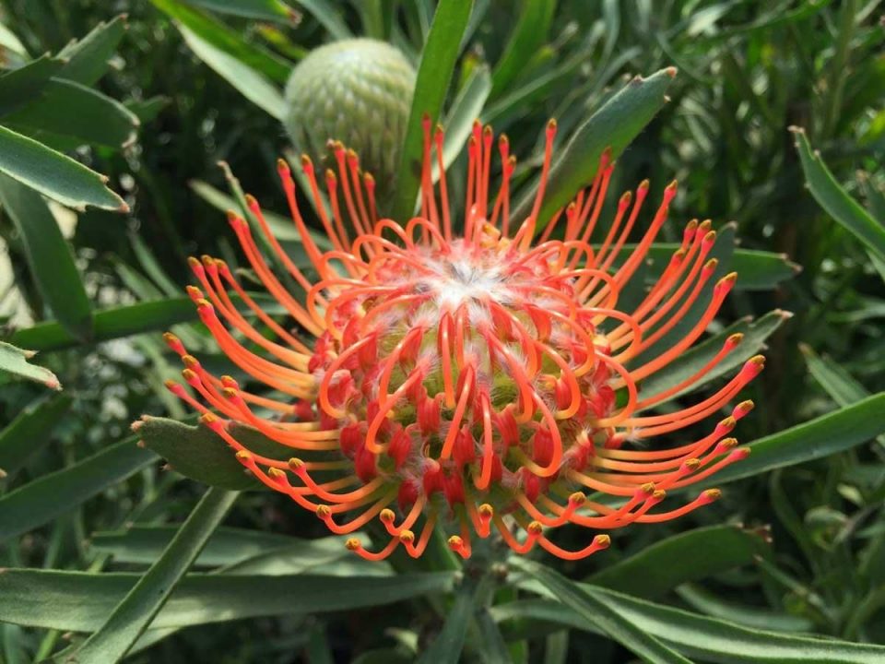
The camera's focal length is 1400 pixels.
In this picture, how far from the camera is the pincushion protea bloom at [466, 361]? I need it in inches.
9.9 in
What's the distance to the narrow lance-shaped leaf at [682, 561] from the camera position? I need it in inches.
11.0 in
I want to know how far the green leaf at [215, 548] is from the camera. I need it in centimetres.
29.5 cm
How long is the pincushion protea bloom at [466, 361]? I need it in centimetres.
11.0 cm
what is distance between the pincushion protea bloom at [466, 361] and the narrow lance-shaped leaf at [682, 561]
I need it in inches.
2.6 in
